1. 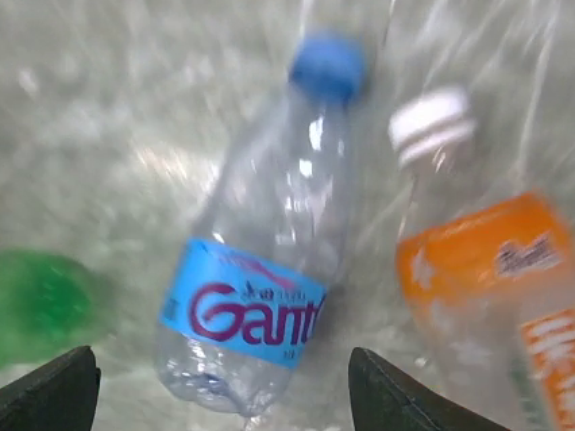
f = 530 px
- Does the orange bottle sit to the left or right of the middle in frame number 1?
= right
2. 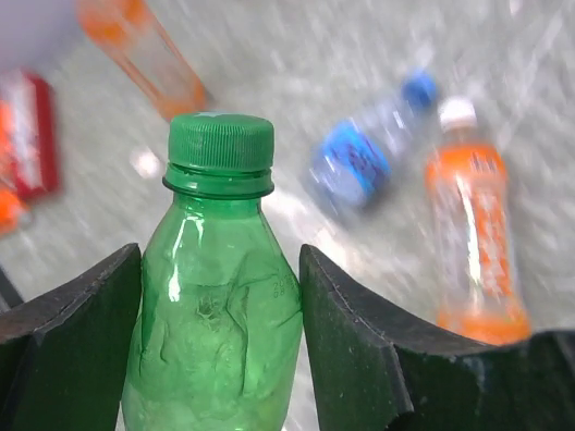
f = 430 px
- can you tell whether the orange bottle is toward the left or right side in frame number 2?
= left
